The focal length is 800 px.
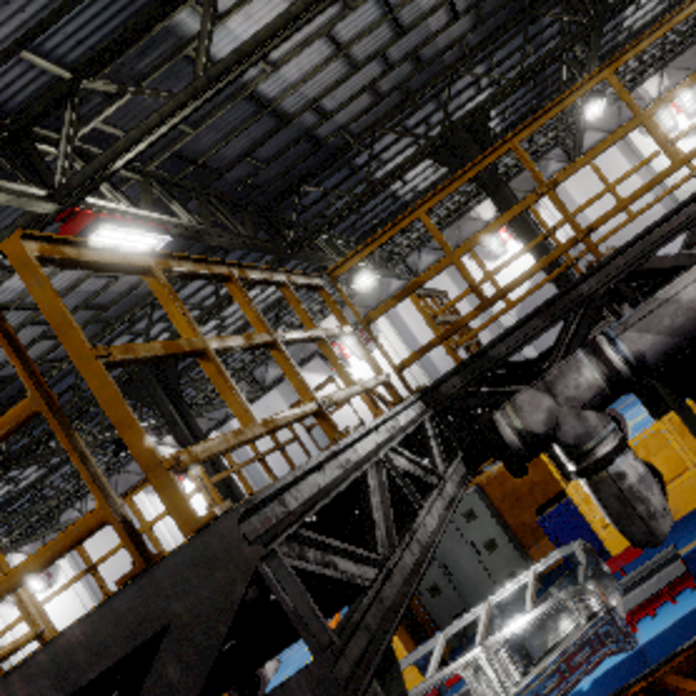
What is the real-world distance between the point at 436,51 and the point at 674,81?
1804 centimetres

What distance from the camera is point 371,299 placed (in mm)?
31406

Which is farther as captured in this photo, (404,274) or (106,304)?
(404,274)

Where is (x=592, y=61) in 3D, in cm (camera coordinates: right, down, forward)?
(540, -636, 1657)

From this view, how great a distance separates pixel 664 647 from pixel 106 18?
31.6 feet

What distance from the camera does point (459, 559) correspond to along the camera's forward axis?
1580 centimetres

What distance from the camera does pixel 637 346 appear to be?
5.91 meters

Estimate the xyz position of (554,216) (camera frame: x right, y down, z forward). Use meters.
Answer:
(7.85, -5.04, 29.15)

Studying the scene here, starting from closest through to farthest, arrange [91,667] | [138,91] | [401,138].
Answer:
[91,667]
[138,91]
[401,138]

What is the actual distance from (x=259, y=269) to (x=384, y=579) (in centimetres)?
258

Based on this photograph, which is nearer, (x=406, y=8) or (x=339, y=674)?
(x=339, y=674)

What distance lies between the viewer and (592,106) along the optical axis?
19.1 meters

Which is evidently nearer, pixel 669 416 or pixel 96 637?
pixel 96 637

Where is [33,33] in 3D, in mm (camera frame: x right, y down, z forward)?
(-2978, -3053, 7779)

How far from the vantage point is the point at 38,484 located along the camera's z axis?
26.6 m

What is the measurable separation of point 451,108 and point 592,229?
12223 millimetres

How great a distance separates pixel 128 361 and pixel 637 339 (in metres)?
3.98

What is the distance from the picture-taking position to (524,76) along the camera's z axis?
583 inches

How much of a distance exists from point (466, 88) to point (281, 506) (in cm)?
1524

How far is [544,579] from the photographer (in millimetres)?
15798

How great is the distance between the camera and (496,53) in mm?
16225

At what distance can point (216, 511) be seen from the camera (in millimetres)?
3062

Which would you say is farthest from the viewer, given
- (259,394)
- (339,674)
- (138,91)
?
(259,394)
